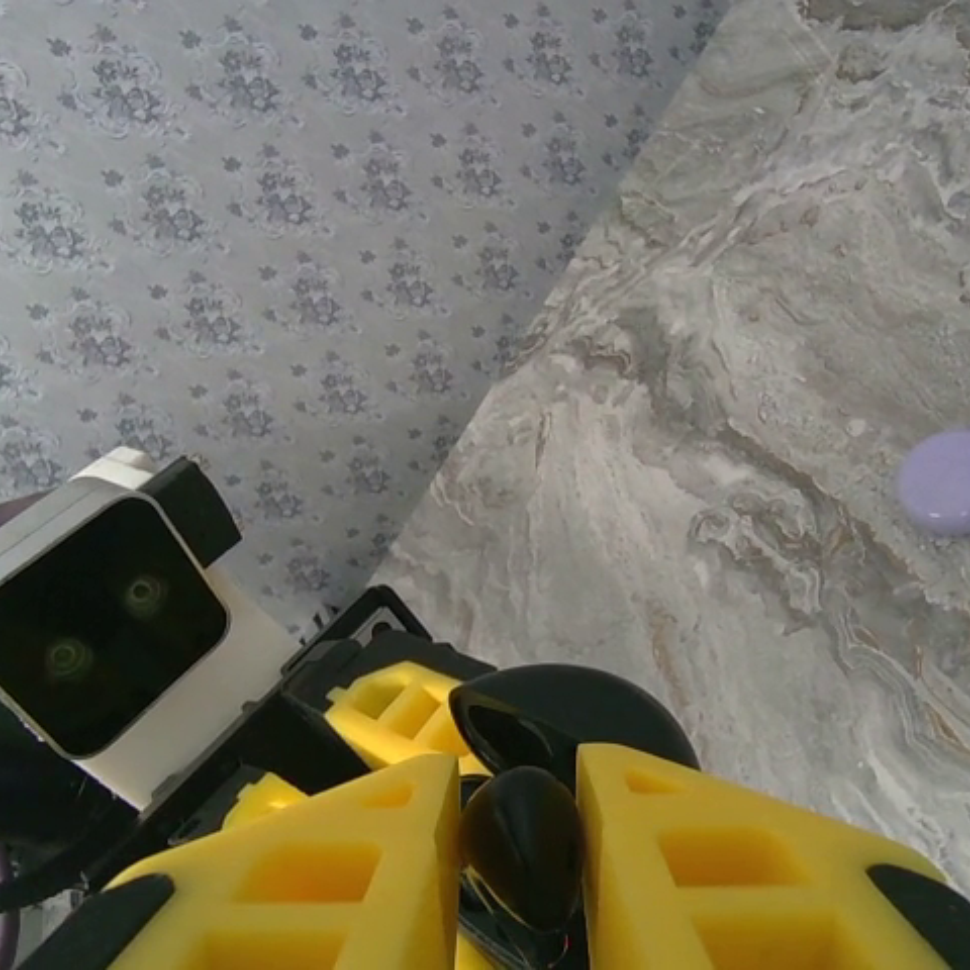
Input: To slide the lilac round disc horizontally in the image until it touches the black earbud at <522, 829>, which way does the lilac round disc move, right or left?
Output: left
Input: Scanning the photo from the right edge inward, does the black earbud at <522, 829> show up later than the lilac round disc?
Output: yes
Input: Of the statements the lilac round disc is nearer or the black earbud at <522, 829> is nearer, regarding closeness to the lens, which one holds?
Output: the black earbud is nearer
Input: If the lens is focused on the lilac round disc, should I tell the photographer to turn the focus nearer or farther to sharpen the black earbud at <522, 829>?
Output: nearer
